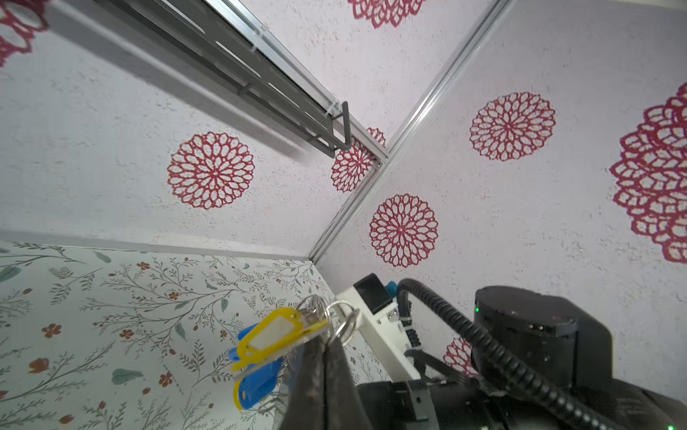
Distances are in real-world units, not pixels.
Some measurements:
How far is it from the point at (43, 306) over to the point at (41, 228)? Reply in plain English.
The point at (41, 228) lies at a distance from the point at (43, 306) of about 14.8 cm.
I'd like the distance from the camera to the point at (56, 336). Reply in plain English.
Relative to the camera, the point at (56, 336) sits at a depth of 28.7 cm.
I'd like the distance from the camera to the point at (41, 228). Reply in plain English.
From the viewpoint of this photo, the point at (41, 228) is 37.7 cm away.
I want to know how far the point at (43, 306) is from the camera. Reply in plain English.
From the lens, the point at (43, 306) is about 30.0 cm away.
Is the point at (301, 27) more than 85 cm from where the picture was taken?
No.
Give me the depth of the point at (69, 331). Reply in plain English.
Measured from the camera, the point at (69, 331) is 29.8 cm away.
